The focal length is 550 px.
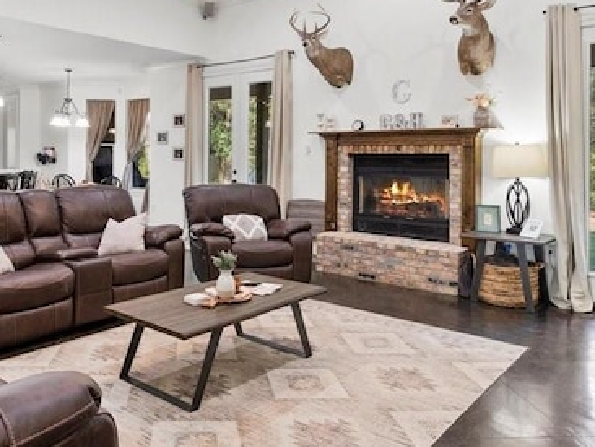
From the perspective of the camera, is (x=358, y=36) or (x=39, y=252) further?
(x=358, y=36)

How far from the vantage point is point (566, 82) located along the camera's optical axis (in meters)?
5.13

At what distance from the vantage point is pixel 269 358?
12.0ft

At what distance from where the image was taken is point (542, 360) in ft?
12.9

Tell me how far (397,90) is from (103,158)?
23.3ft

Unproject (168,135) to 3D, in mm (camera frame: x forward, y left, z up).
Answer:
(8361, 2037, 1384)

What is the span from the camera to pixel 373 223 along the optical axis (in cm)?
650

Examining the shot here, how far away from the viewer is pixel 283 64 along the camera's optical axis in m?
6.93

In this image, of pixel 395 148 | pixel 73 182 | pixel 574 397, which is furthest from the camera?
pixel 73 182

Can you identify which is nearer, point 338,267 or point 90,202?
point 90,202

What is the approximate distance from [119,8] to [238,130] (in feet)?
7.53

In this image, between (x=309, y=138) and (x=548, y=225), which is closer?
(x=548, y=225)

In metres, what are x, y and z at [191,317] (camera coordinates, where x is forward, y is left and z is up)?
(2.99, 0.58, -0.50)

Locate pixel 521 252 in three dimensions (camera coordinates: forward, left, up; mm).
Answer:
(5090, -1908, -226)

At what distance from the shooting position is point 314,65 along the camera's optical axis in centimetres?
658

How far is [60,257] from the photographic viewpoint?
395 cm

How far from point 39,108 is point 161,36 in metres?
5.73

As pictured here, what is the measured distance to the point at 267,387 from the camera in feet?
10.6

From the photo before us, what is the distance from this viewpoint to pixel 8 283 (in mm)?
3431

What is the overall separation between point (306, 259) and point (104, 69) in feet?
19.3

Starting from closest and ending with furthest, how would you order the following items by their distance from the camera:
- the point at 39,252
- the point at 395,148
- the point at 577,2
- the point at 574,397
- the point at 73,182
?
the point at 574,397 < the point at 39,252 < the point at 577,2 < the point at 395,148 < the point at 73,182

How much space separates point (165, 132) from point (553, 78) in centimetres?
544

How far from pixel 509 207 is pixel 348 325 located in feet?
7.39
